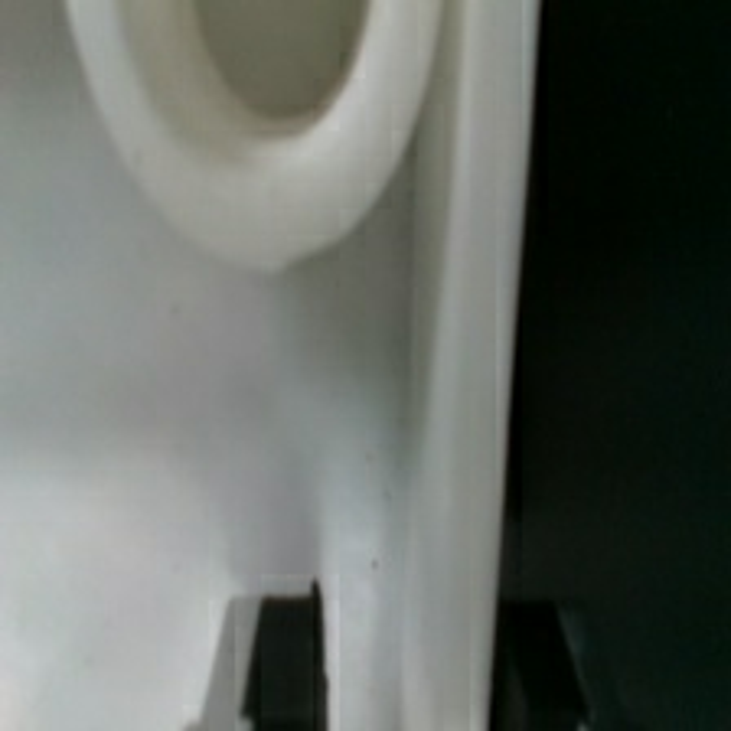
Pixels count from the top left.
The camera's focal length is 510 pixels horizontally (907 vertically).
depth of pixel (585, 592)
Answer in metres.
0.09 metres.
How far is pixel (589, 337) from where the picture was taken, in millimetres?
81 millimetres.
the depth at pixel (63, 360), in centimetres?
8 centimetres.
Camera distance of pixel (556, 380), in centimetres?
8 centimetres.
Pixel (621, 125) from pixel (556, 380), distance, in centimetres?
2 centimetres.
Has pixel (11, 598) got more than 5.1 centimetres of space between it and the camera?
Yes.
